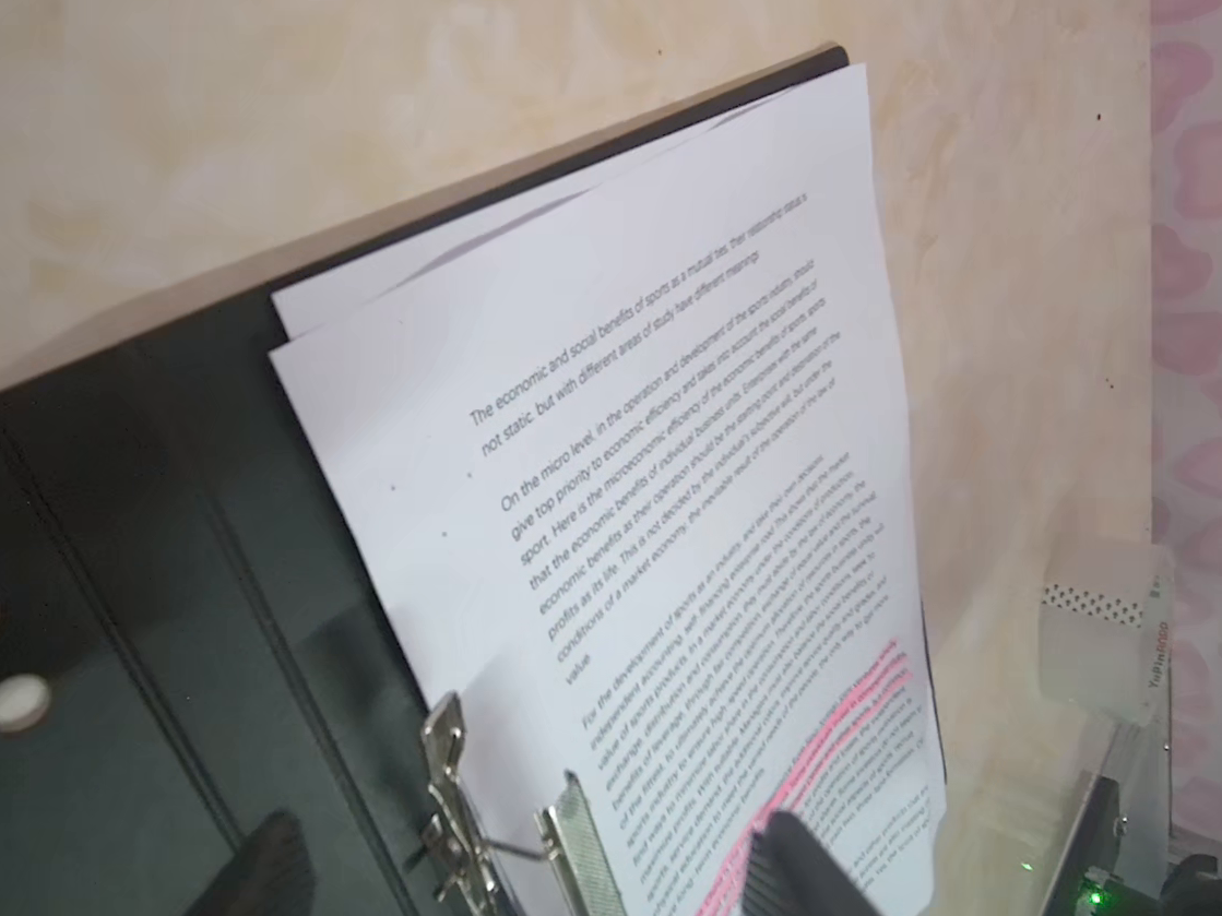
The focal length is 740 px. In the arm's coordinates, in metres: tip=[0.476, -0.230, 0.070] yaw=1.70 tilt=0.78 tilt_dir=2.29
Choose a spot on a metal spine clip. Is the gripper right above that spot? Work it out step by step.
Metal spine clip: pixel (571, 852)
Going straight down, the gripper lands at: (330, 714)
Error right in the image ~ 0.050 m
Error up in the image ~ -0.039 m
Image right, in the arm's axes = (cos(yaw), sin(yaw)) = (cos(1.70), sin(1.70)) = (-0.129, 0.992)
Image up, in the arm's axes = (-sin(yaw), cos(yaw)) = (-0.992, -0.129)
Move = error right * image right + error up * image up = 0.050 * (-0.129, 0.992) + (-0.039) * (-0.992, -0.129) = (0.032, 0.055) m
Goal = tip + move = (0.476, -0.230) + (0.032, 0.055) = (0.508, -0.175) m
Distance to move = sqrt(0.032**2 + 0.055**2) = 0.064 m
Lined up (within 0.02 m)? 0.064 >= 0.02, so no
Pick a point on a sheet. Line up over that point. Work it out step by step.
Sheet: pixel (607, 419)
Going straight down, the gripper lands at: (330, 714)
Error right in the image ~ 0.072 m
Error up in the image ~ 0.048 m
Image right, in the arm's axes = (cos(yaw), sin(yaw)) = (cos(1.70), sin(1.70)) = (-0.129, 0.992)
Image up, in the arm's axes = (-sin(yaw), cos(yaw)) = (-0.992, -0.129)
Move = error right * image right + error up * image up = 0.072 * (-0.129, 0.992) + 0.048 * (-0.992, -0.129) = (-0.057, 0.065) m
Goal = tip + move = (0.476, -0.230) + (-0.057, 0.065) = (0.419, -0.165) m
Distance to move = sqrt((-0.057)**2 + 0.065**2) = 0.086 m
Lined up already (within 0.02 m)? 0.086 >= 0.02, so no
